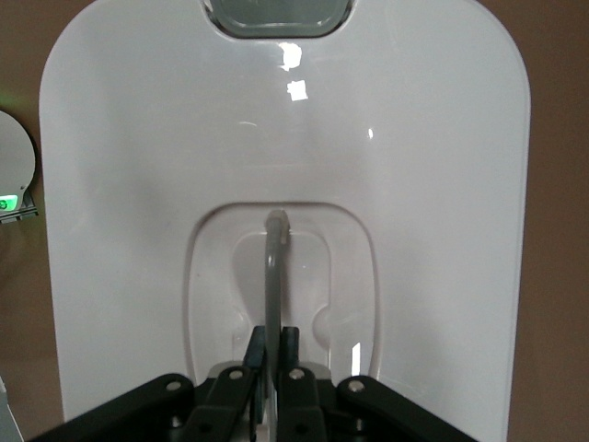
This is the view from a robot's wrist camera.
Depth estimate for the surface at column 575, row 274, please. Report lengths in meters. Reply in plain English.
The depth of the surface at column 575, row 274 is 0.512 m.

what is distance of the surface at column 151, row 128 to the camera
Report lengths in meters. Reply in plain English.
Measured from the camera, the surface at column 151, row 128 is 0.164 m away.

Looking at this photo, what's the depth of the surface at column 569, row 222 (meters)? Reply in plain English.
The surface at column 569, row 222 has a depth from the camera of 0.498 m.

